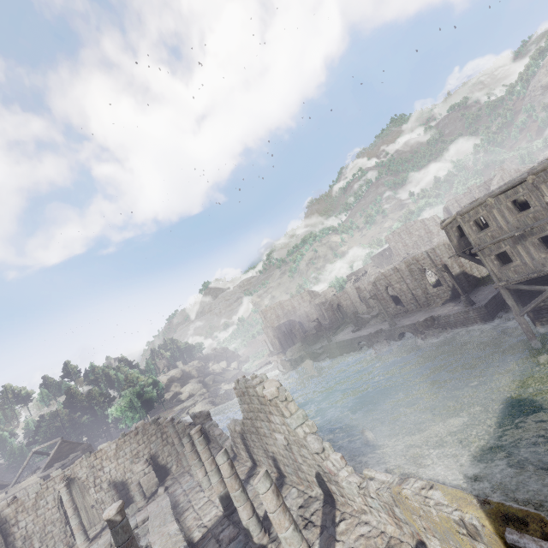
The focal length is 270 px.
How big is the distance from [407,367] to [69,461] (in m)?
46.2

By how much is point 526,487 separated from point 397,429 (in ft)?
28.1

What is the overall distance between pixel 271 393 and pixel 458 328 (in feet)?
83.2

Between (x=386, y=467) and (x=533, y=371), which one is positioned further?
(x=533, y=371)

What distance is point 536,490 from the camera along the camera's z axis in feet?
32.0

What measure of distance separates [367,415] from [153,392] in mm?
51435

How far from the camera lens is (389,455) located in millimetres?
15836

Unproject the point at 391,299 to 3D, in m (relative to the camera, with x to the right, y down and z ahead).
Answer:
(17.71, 3.80, 41.22)

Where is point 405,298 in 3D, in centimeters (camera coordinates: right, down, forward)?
(1856, 345, 3869)

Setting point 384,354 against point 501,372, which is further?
point 384,354

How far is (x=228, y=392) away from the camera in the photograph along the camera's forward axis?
61969 millimetres

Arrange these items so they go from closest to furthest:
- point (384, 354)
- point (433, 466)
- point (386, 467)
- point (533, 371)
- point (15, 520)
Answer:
1. point (433, 466)
2. point (386, 467)
3. point (533, 371)
4. point (15, 520)
5. point (384, 354)

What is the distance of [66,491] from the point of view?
17.6 m

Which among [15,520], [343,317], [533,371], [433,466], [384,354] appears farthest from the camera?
[343,317]

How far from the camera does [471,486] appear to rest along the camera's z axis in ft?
36.6

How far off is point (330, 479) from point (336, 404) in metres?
19.2

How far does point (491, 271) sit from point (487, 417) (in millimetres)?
9867

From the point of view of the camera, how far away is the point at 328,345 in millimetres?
47500

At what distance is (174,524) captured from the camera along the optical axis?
13742 mm

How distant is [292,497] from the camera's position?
36.8 feet

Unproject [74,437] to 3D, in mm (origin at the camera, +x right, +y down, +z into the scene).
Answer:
(-41569, 34092, 56969)

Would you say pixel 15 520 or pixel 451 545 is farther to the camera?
pixel 15 520

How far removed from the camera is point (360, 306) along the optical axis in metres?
64.2
